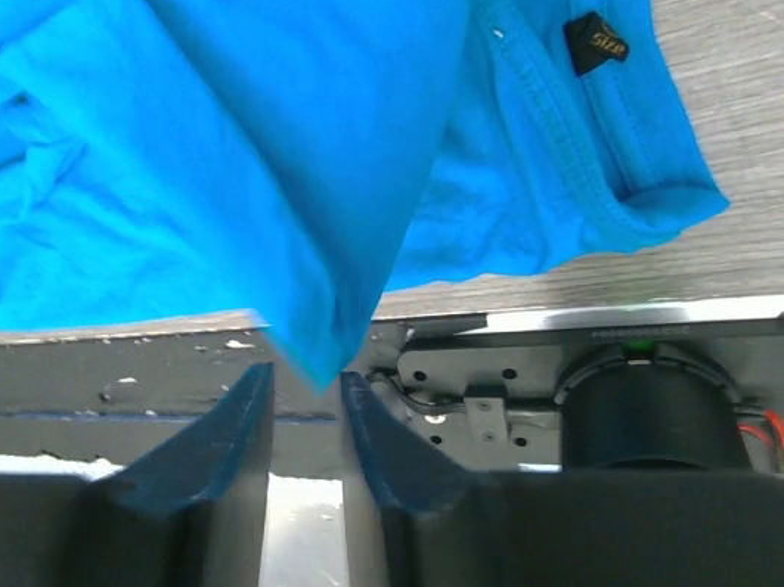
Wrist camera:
fingertips to the blue cloth located at (14, 167), forward component along the tool axis only? Roughly is fine. Use a full sentence.

The approach depth from the fingertips to the blue cloth located at (14, 167) is about 15 cm.

Which way is the blue cloth located at (14, 167) from the gripper, left or right? Use a full sentence.

With the gripper as reference, the blue cloth located at (14, 167) sits to the left.

